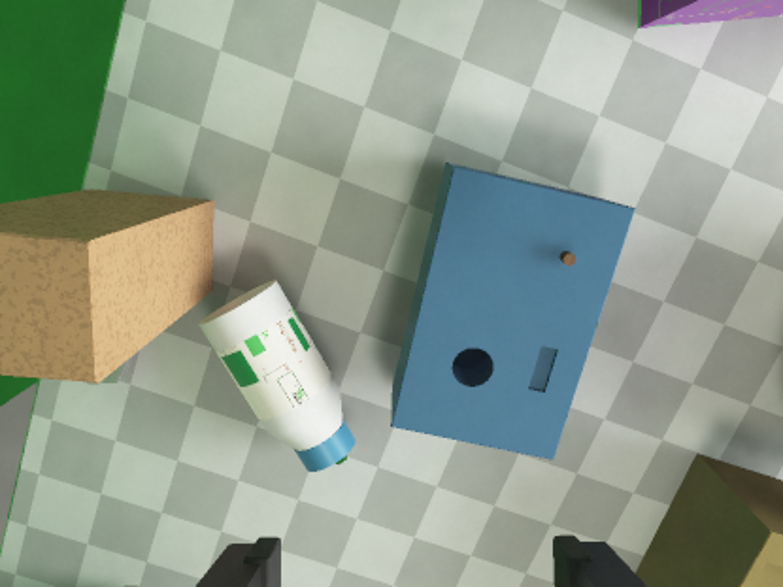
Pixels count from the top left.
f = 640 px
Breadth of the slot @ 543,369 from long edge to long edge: 0.008 m
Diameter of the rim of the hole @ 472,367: 0.019 m
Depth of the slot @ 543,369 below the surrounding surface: 0.003 m
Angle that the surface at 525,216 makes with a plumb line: 90°
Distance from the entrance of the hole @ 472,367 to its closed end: 0.025 m
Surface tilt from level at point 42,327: 0°
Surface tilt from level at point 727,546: 90°
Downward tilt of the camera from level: 77°
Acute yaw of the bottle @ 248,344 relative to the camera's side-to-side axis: 62°
